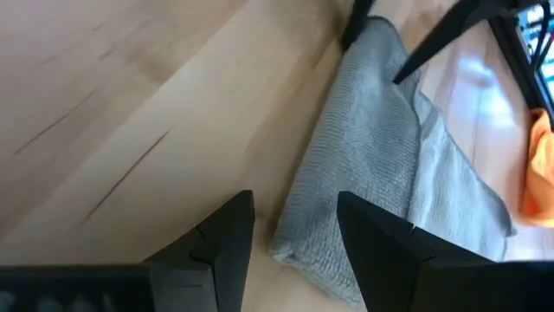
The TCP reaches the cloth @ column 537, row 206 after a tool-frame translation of 10.8 inches right, 4.0 inches down and 6.7 inches forward.
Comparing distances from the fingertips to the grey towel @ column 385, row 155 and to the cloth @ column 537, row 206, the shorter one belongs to the grey towel.
